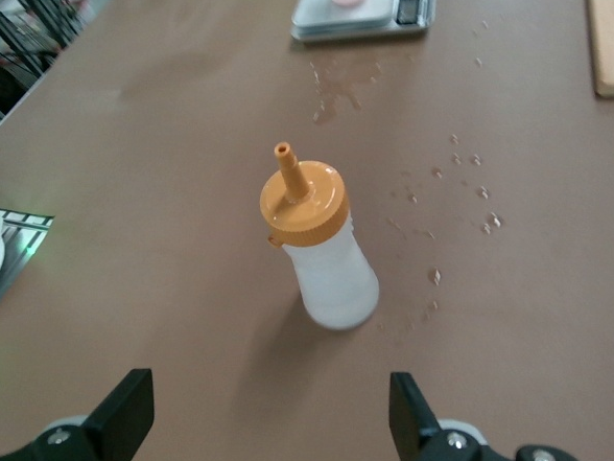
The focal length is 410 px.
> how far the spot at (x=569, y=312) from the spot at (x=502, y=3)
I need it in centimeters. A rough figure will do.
~46 centimetres
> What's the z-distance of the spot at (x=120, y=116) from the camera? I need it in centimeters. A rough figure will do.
~62 centimetres
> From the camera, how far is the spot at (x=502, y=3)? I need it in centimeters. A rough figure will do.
~57 centimetres
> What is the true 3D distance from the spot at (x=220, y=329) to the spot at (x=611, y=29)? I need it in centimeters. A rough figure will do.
~55 centimetres
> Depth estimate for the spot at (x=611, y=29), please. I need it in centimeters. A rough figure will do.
~47 centimetres
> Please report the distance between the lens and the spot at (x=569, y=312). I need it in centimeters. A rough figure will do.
~33 centimetres
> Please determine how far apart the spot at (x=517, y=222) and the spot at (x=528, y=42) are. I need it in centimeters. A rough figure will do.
~28 centimetres
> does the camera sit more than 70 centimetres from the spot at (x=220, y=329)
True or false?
false
